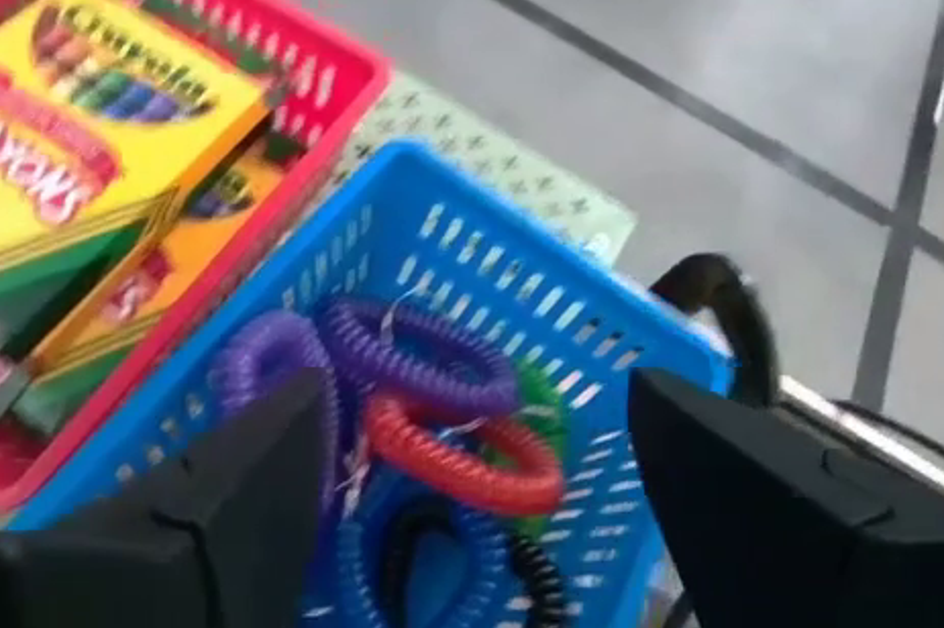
How far laterally do the gripper fingers have to travel to be aligned with the blue basket at (437, 259)?

0.9 cm to the left

camera to the blue basket at (437, 259) distance pls
A. 20.0 cm
B. 41.8 cm
C. 9.5 cm
D. 87.5 cm

A

